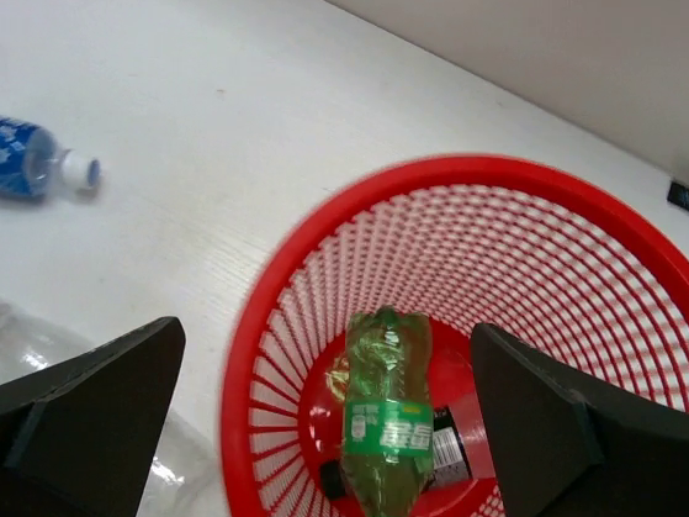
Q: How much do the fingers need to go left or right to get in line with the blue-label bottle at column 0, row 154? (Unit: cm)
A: 27.7 cm to the left
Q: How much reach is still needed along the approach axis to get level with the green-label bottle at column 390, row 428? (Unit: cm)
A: roughly 2.8 cm
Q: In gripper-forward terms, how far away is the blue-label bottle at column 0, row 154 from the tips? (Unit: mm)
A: roughly 242 mm
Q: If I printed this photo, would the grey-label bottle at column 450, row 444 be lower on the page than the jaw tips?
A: yes
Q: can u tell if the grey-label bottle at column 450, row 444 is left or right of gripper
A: right
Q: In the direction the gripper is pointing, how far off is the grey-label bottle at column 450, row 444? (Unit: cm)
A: roughly 5.4 cm
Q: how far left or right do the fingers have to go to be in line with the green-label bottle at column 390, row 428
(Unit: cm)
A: 3.2 cm to the right
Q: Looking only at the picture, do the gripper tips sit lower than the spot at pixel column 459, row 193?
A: yes
